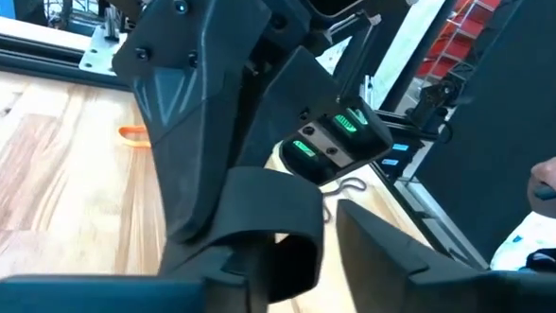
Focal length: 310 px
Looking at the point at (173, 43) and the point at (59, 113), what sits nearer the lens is the point at (173, 43).
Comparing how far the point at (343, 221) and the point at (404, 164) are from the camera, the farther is the point at (404, 164).
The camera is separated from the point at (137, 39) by 10.8 centimetres.
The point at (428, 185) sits 229.5 centimetres from the camera.
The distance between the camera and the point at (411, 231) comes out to 40.9 centimetres.
